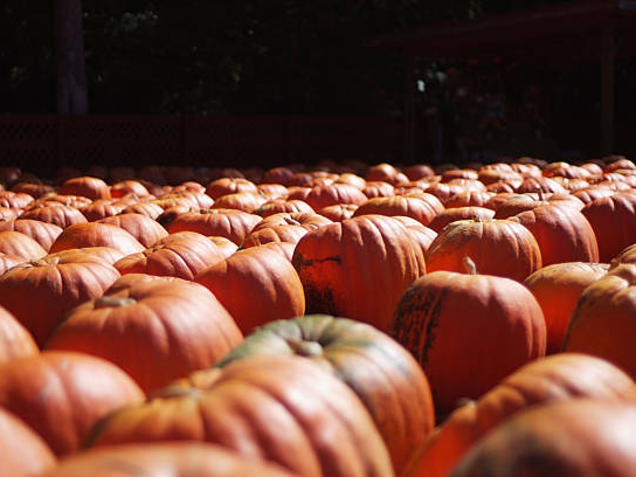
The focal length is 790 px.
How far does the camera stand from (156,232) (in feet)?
15.2

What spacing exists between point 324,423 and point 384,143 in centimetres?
1319

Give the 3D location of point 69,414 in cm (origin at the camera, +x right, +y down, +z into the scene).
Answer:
(-51, 36, 163)

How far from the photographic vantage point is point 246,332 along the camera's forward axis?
3.18 metres

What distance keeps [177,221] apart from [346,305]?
1.62 metres

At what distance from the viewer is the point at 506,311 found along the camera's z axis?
2669 mm

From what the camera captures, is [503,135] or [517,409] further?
[503,135]

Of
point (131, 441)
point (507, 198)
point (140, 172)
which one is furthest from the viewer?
point (140, 172)

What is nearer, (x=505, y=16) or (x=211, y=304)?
(x=211, y=304)

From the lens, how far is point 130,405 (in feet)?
4.95

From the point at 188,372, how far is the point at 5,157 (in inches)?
362

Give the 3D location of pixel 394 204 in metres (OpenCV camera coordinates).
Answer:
(0.48, -0.22, 5.00)

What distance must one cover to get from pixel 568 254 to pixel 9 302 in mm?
2784

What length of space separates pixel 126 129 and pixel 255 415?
34.6 feet

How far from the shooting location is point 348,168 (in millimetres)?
10347

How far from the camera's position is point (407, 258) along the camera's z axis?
3.60 m

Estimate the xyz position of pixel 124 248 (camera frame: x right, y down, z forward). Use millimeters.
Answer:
(-990, 51, 4044)

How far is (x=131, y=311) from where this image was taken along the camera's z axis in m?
2.29

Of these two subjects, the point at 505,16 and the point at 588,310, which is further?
the point at 505,16

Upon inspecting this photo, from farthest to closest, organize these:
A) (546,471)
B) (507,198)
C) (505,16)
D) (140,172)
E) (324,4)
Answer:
(324,4) → (505,16) → (140,172) → (507,198) → (546,471)

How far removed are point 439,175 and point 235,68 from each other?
957 cm

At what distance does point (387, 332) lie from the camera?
3.36 m

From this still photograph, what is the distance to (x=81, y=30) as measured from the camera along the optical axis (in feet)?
40.7
